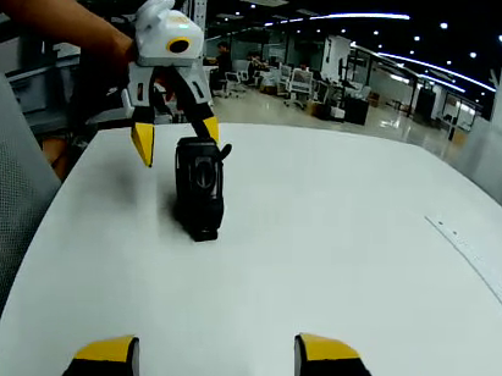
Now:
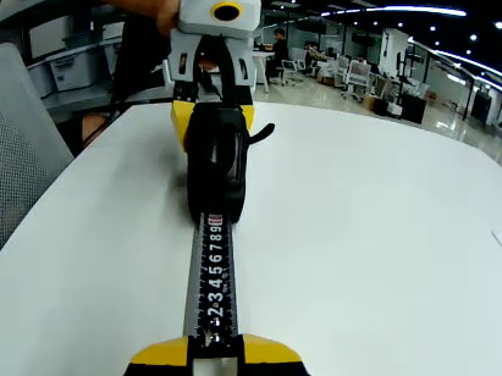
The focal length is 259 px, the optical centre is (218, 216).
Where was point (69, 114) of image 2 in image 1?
hidden
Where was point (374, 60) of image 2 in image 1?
[316, 67]
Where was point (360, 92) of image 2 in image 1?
[303, 99]
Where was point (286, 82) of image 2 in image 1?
[229, 94]
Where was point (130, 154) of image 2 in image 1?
[113, 178]
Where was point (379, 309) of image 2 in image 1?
[333, 278]
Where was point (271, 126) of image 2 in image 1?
[229, 146]
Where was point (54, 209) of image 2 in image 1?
[59, 230]
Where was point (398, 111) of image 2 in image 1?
[341, 115]
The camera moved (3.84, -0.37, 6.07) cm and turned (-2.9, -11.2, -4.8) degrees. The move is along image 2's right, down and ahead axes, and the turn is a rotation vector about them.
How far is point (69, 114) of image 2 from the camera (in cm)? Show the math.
Match in image 1: hidden, so can't triangulate
Estimated depth: about 100.3 cm
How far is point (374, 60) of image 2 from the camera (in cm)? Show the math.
Match in image 1: (316, 67)
Lens distortion: too large to triangulate
Estimated depth: about 425.3 cm
